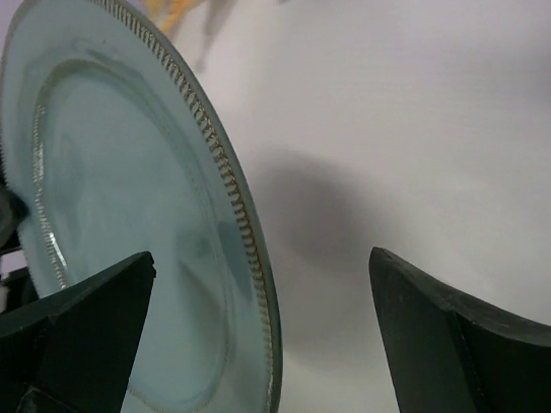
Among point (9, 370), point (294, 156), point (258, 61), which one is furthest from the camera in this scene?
point (258, 61)

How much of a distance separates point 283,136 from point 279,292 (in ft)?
0.37

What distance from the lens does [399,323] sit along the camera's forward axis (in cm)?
11.6

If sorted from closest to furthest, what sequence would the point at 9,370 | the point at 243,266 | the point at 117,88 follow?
the point at 9,370, the point at 243,266, the point at 117,88

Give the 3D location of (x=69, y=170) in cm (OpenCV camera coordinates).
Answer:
(-10.5, -1.8, 20.3)

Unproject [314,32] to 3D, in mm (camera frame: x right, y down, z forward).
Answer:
(27, -120, 276)

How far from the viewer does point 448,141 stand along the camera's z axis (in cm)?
18.2

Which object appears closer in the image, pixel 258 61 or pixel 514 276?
pixel 514 276

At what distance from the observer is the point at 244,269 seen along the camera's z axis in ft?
0.35

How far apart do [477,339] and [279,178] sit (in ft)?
0.76

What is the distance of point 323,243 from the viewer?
0.815 ft

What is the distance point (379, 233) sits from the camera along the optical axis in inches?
8.32

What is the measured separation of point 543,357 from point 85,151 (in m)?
0.19

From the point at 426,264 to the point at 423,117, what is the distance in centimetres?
7.1

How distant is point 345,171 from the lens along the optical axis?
238 mm

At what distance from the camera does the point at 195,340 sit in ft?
0.50

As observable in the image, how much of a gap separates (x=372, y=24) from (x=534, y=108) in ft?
0.36

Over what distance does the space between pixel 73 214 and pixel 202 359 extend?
11.6 cm

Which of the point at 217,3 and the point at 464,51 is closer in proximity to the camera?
the point at 464,51

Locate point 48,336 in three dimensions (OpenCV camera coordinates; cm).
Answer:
(-4.6, 2.6, 8.1)

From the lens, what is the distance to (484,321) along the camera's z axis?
0.261 ft

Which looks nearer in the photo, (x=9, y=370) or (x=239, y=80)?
(x=9, y=370)

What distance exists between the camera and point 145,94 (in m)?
0.13
